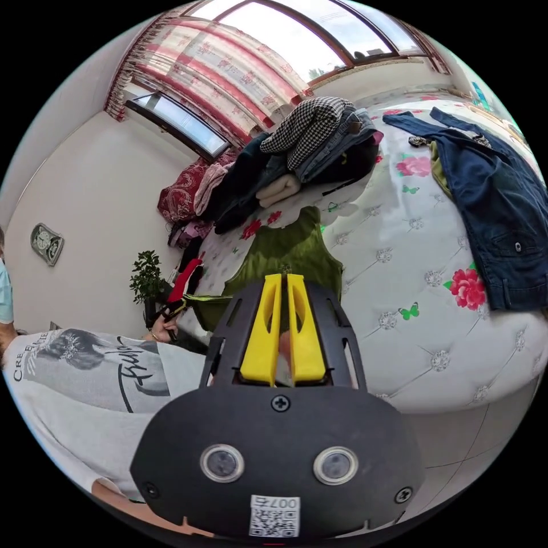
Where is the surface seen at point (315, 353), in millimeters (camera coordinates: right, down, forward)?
(18, 32, 66)

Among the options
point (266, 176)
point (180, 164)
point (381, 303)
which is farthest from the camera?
point (180, 164)

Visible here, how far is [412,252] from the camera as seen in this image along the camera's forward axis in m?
0.214

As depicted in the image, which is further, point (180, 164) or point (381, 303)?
point (180, 164)

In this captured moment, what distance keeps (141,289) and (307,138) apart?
118.9 centimetres

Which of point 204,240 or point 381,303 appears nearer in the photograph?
point 381,303

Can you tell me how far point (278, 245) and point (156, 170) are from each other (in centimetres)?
173.5

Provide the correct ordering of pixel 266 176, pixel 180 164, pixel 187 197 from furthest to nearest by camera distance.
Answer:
pixel 180 164 → pixel 187 197 → pixel 266 176

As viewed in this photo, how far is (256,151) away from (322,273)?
0.478 meters

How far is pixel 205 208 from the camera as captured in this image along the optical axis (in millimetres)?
699

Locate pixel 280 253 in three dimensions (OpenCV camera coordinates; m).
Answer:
(0.015, -0.079, 0.443)

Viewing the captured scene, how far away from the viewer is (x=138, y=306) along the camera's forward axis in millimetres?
1023

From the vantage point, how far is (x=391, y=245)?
24.6 cm

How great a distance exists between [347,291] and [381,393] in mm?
174

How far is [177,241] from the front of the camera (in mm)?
1230

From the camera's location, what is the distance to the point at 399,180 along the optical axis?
0.280 metres

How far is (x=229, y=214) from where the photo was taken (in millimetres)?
778

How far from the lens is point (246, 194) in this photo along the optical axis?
1.982 ft

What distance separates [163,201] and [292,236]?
1407mm

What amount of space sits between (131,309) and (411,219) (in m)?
1.625

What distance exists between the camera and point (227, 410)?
0.139 feet

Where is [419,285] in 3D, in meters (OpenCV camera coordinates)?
(0.223, 0.005, 0.189)

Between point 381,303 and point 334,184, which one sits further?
point 334,184
